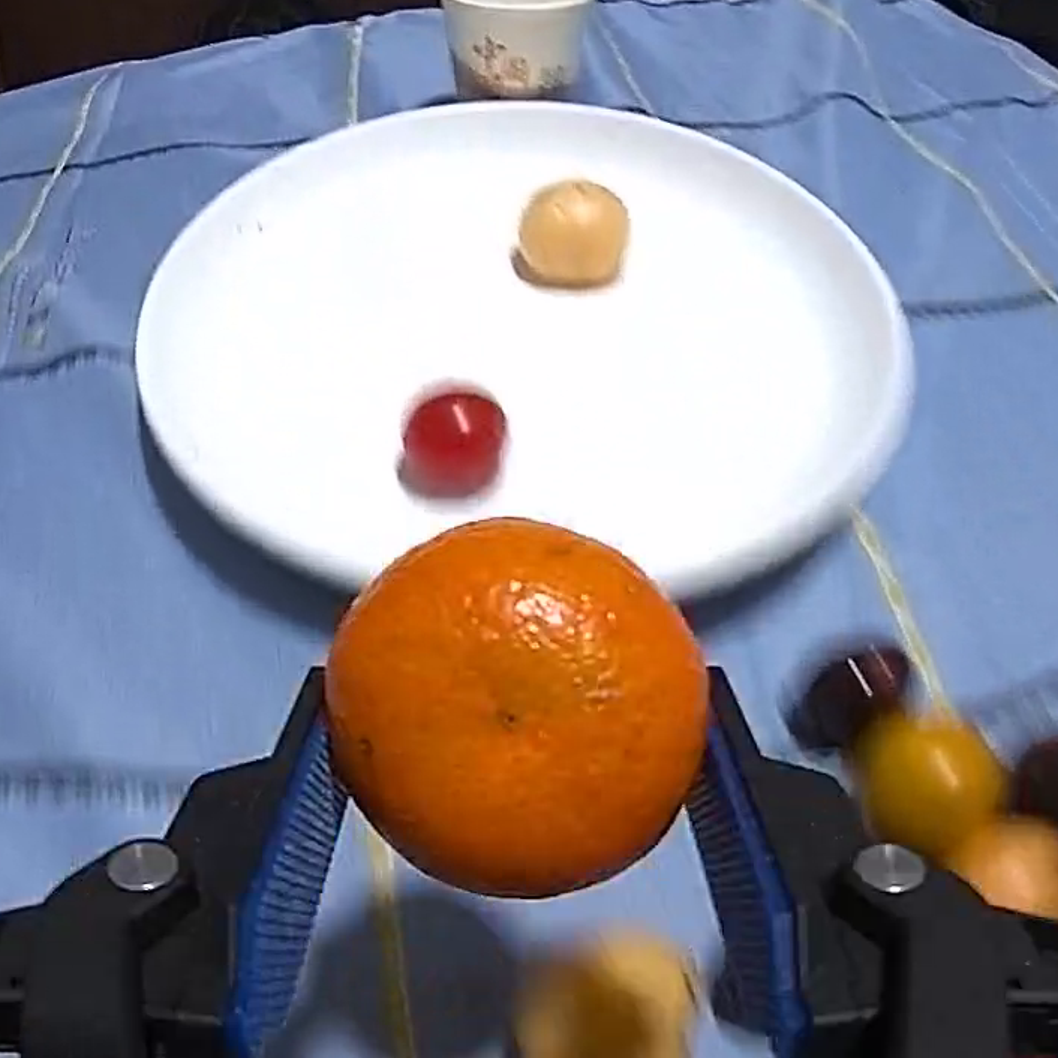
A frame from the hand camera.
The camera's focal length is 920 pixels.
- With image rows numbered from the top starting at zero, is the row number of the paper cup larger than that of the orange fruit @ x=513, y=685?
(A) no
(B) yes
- (A) no
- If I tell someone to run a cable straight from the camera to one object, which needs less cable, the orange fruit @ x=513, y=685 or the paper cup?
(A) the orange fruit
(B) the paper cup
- (A) the orange fruit
